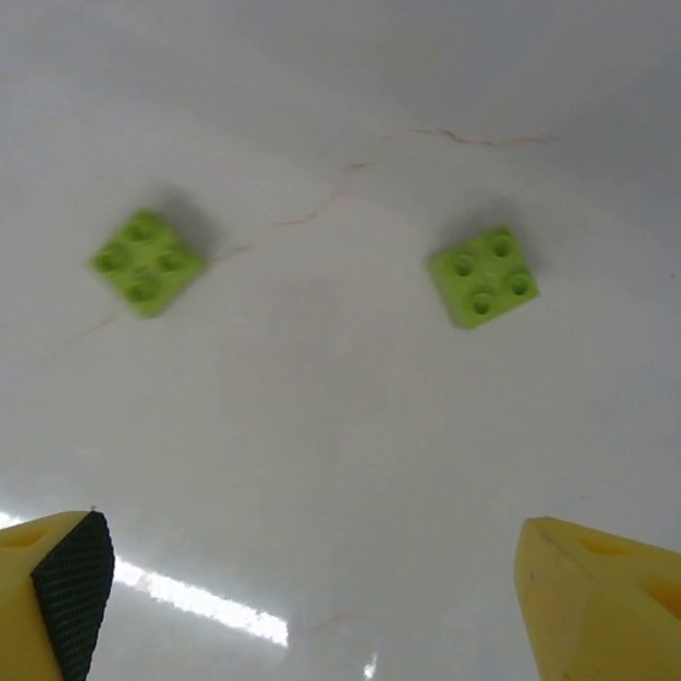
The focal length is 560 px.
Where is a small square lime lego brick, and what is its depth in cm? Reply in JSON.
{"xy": [481, 275], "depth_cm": 21.2}
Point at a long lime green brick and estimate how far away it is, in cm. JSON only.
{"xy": [146, 261], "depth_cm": 21.1}
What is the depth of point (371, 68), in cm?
22.4
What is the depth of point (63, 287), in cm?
23.1
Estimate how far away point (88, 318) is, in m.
0.232
